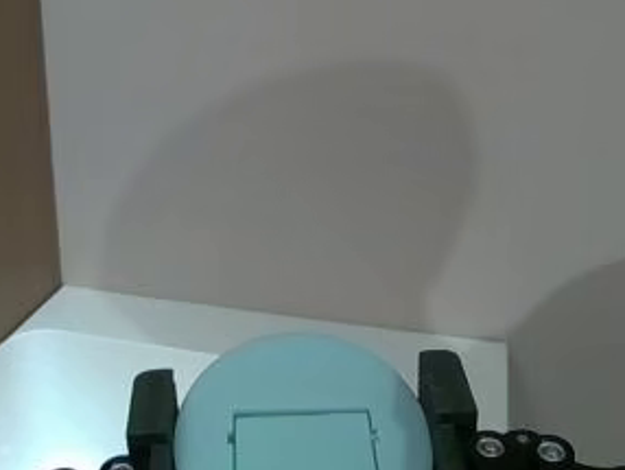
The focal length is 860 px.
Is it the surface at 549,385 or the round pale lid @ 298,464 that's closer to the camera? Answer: The round pale lid @ 298,464.
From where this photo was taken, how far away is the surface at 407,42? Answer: 788 millimetres.
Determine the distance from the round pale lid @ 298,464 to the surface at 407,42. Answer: 661 millimetres.
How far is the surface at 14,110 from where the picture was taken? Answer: 832 millimetres.
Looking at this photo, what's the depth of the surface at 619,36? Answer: 748 millimetres.
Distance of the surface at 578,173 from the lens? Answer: 808 millimetres.
